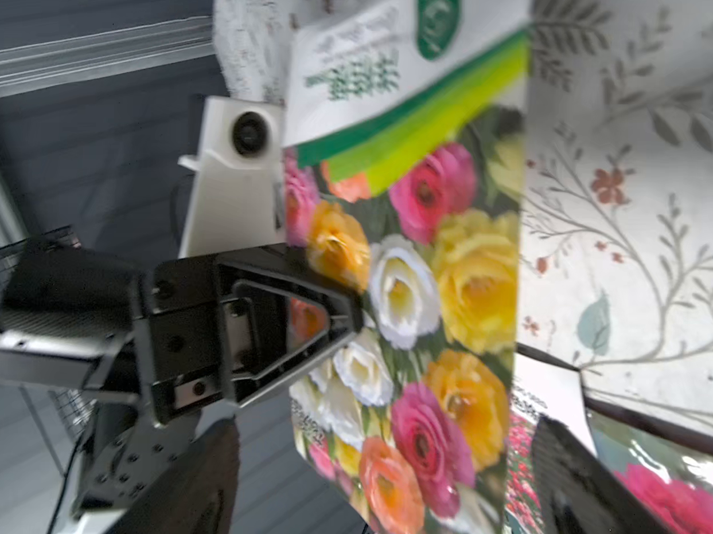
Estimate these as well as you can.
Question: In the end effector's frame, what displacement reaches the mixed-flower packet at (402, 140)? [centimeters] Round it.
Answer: Should be 0 cm to the right, 6 cm up and 4 cm forward.

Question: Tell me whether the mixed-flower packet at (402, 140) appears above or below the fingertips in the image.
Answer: The mixed-flower packet at (402, 140) appears above the fingertips in the image.

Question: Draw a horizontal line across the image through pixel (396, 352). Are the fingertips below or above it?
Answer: In the image, the fingertips are below pixel (396, 352).

